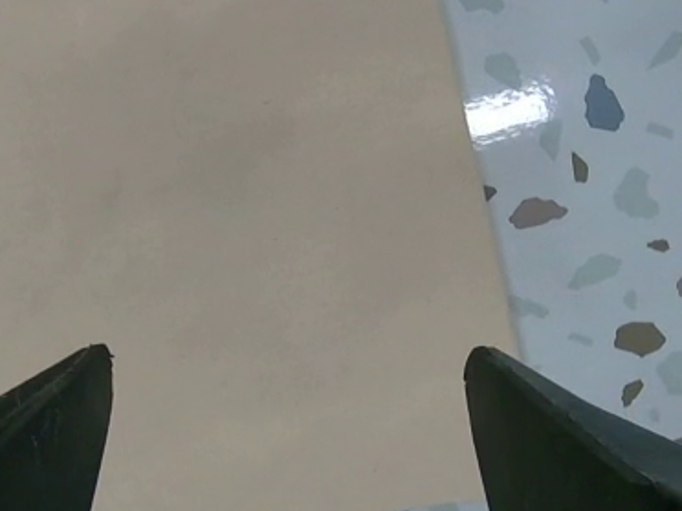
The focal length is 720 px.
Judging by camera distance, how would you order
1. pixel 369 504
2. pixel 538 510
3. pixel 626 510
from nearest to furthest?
pixel 626 510
pixel 538 510
pixel 369 504

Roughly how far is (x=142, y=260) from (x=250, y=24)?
0.310 feet

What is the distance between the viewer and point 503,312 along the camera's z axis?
0.288 meters

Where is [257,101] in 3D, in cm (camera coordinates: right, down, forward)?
(-2.9, -5.3, 24.8)

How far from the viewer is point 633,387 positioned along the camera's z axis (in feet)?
1.007

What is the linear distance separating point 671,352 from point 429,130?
141mm

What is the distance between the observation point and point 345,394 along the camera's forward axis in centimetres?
29.7

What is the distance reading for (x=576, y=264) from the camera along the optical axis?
0.283 meters

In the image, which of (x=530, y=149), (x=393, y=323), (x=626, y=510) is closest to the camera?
(x=626, y=510)

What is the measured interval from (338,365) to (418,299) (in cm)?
4.2

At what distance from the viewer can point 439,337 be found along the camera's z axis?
290 millimetres

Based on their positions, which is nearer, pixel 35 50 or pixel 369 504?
pixel 35 50

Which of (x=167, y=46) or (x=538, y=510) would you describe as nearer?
(x=538, y=510)

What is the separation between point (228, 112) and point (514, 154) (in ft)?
0.337

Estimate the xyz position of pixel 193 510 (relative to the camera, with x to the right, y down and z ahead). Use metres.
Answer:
(-0.066, 0.114, 0.315)

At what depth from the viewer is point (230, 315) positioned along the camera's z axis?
0.279 meters

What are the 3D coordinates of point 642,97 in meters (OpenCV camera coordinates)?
(0.105, -0.055, 0.260)

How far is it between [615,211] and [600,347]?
0.058 metres

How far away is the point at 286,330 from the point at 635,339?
0.141 meters

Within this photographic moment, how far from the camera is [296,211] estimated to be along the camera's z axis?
0.868 feet

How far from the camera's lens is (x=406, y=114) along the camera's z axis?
0.835ft

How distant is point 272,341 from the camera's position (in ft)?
0.934

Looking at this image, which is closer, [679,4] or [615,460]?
[615,460]
